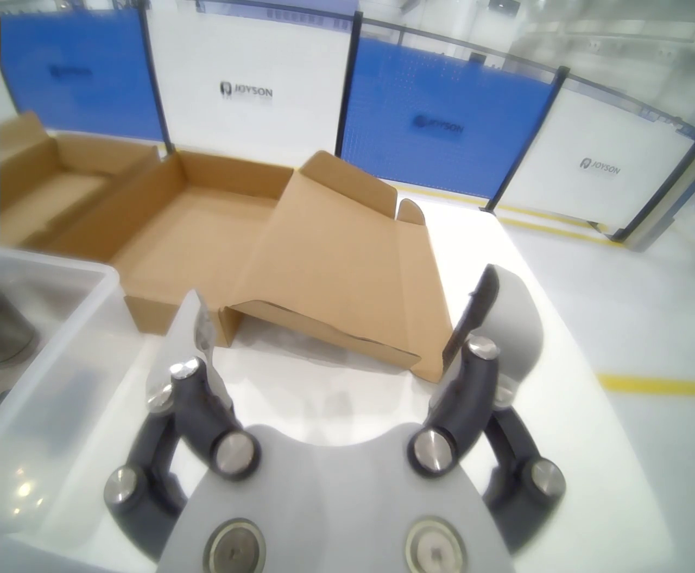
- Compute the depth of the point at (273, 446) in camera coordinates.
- About 61 millimetres
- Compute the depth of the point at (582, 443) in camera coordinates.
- About 262 millimetres
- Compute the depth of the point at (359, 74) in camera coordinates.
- About 1851 millimetres
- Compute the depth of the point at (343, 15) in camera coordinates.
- About 1647 millimetres
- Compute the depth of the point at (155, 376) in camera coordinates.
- About 81 millimetres
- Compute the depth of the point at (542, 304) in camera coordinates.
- About 409 millimetres
